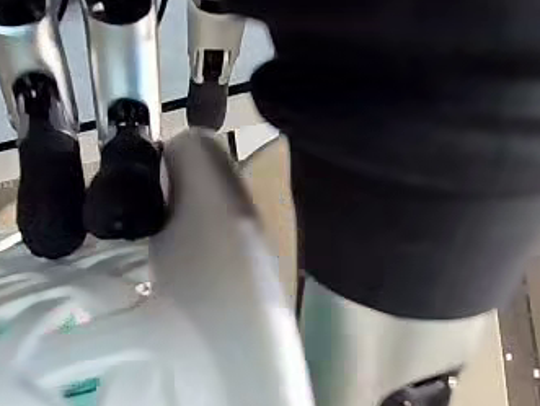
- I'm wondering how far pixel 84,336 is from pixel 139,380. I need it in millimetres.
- It comes to 11 millimetres.
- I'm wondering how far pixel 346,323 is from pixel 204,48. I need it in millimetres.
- It comes to 114 millimetres.
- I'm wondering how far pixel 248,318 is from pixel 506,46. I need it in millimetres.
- It comes to 41 millimetres.
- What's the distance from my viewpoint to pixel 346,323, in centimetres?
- Looks like 6.6 centimetres.
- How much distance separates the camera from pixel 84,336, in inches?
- Approximately 2.3 inches.
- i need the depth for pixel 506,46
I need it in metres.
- 0.049 metres from the camera.
